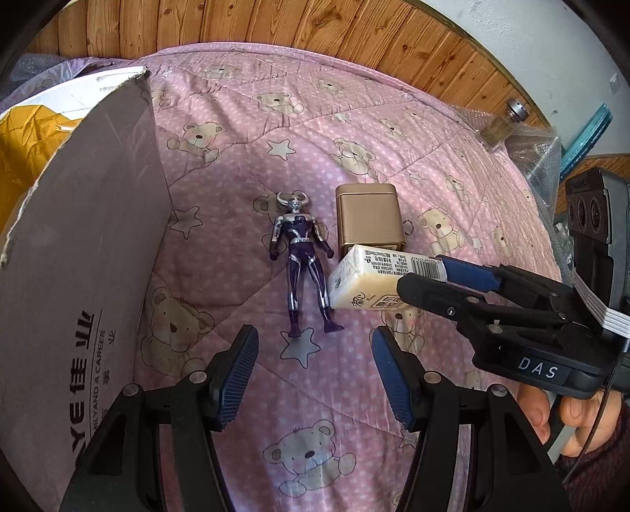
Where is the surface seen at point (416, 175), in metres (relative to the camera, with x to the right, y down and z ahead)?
(0.131, -0.118, 0.277)

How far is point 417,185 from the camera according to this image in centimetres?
26.9

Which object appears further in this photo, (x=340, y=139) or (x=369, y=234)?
(x=340, y=139)

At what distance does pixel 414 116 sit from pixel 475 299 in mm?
421

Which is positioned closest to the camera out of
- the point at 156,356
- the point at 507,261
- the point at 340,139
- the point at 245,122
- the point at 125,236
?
the point at 125,236

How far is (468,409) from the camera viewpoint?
0.197 feet

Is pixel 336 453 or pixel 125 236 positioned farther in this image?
pixel 336 453

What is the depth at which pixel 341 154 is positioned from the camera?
0.247 meters

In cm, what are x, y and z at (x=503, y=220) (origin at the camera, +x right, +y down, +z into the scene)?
(34.0, -8.5, 33.6)

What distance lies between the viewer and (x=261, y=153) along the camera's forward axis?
0.699 feet

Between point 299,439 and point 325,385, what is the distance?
44mm

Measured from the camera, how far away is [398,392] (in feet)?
0.257

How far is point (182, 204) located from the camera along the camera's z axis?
169 mm

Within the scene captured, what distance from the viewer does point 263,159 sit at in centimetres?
21.1

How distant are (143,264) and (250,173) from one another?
0.400ft

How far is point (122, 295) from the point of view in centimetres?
9.7

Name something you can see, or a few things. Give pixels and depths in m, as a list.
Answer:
- bed (393, 130): 0.314 m

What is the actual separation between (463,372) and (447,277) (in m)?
0.111
